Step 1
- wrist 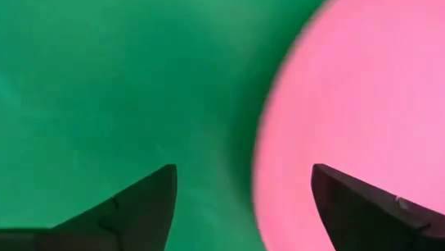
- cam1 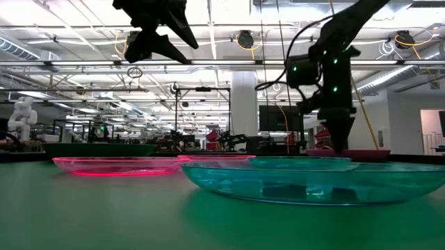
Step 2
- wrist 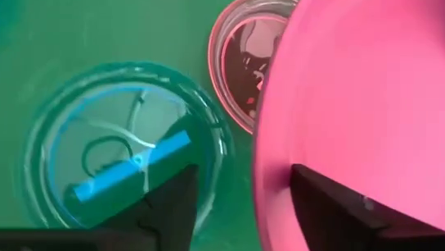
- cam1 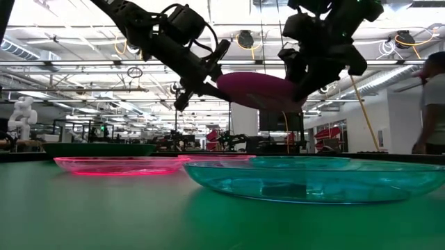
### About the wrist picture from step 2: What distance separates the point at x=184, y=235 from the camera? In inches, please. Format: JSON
{"value_in": 3.2}

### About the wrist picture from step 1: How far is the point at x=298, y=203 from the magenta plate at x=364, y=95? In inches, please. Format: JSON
{"value_in": 2.6}

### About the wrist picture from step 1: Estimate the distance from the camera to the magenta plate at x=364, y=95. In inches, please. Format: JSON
{"value_in": 5.3}

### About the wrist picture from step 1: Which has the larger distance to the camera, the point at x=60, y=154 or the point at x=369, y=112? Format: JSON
{"value": "point at x=369, y=112"}

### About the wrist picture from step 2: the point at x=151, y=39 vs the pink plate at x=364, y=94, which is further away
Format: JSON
{"value": "point at x=151, y=39"}

